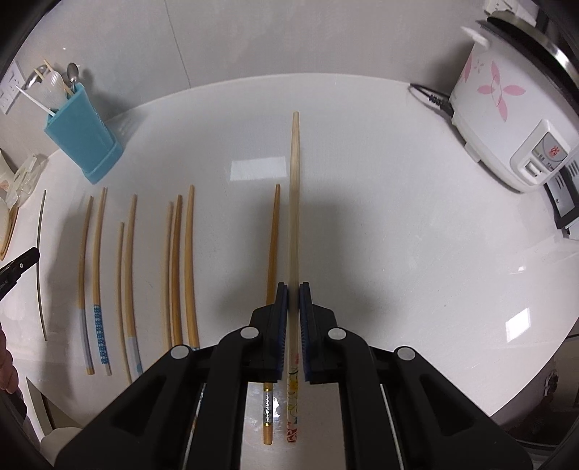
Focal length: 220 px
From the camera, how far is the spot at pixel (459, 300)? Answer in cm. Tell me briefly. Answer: About 17.5 cm from the camera.
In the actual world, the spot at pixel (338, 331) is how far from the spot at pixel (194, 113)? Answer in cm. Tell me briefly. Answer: Looks like 34.3 cm.
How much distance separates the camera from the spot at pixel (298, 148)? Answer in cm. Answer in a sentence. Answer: That's 23.9 cm.
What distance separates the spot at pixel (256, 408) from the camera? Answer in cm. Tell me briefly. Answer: 14.2 cm, roughly.
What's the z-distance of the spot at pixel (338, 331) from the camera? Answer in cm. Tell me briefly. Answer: 8.0 cm, roughly.
